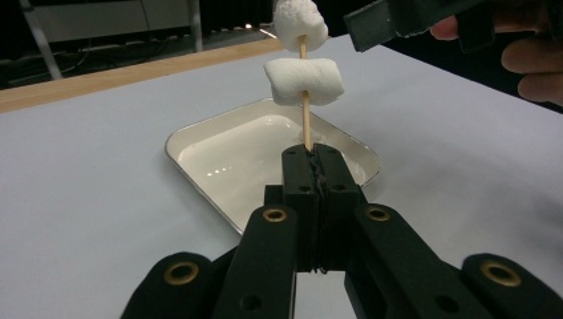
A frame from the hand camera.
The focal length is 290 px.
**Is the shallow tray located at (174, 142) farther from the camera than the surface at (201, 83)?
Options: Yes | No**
No

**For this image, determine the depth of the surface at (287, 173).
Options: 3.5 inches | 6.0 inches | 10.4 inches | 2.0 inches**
3.5 inches

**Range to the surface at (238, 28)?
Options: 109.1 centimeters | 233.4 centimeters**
233.4 centimeters

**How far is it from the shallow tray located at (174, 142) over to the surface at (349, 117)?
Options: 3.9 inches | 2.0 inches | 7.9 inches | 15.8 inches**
7.9 inches

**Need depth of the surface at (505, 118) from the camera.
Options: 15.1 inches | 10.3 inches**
15.1 inches

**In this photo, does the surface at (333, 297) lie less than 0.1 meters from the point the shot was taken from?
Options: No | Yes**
No

